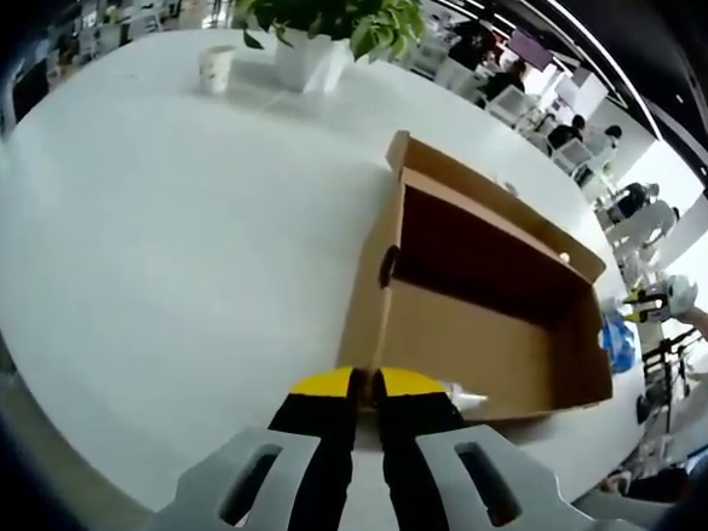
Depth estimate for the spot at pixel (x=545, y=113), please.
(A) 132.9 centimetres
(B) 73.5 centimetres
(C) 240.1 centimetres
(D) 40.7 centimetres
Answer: C
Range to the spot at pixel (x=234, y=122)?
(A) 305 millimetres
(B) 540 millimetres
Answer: A
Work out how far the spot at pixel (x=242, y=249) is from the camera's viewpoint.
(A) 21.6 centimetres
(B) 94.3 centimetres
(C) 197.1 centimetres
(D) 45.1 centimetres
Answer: A
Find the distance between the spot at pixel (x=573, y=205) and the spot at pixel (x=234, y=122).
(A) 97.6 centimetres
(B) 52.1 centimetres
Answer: A
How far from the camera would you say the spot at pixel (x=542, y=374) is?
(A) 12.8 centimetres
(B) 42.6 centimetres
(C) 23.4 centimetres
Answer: C
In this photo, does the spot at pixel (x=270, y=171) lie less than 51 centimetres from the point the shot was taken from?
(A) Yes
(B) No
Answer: A
